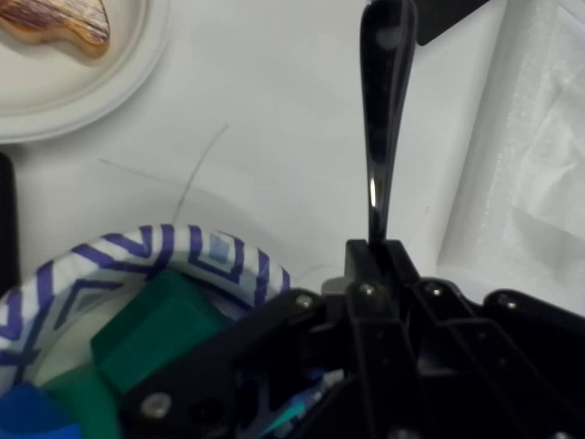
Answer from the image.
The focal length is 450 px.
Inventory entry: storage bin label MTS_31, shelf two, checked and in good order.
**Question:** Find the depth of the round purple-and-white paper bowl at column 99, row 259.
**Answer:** 0.162 m

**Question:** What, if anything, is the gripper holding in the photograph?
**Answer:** A shiny, dark, slender utensil

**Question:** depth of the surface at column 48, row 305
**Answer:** 0.155 m

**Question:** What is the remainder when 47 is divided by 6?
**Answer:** Five

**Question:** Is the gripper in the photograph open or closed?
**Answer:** The gripper is closed.

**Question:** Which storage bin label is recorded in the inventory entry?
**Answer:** The recorded storage bin label is MTS_31.

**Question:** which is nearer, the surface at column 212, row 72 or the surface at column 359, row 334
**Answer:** the surface at column 359, row 334

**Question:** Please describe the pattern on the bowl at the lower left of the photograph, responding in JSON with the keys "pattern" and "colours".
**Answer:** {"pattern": "geometric lines and stripes", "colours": ["purple-blue", "white"]}

